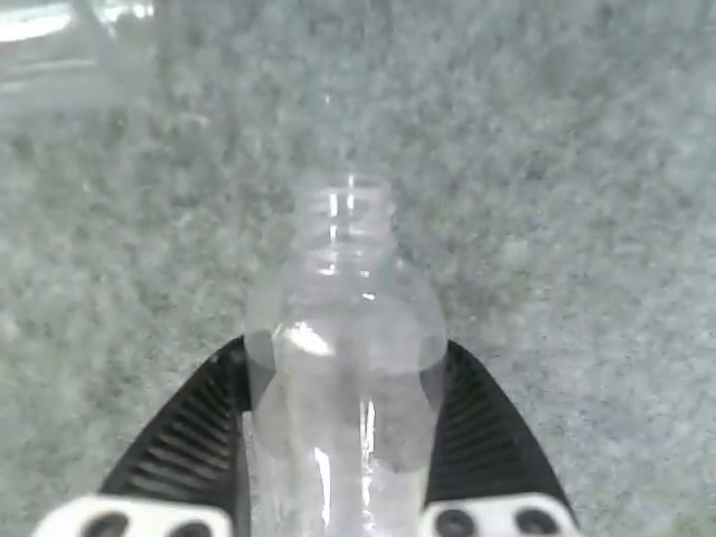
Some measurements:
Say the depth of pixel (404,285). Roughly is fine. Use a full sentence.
From the lens, pixel (404,285) is about 13 cm away.

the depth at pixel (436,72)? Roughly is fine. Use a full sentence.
Measured from the camera, pixel (436,72) is 12 cm away.

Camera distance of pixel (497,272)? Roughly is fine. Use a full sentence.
Pixel (497,272) has a depth from the camera of 14 cm.

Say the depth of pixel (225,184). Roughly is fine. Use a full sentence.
Pixel (225,184) has a depth from the camera of 12 cm.

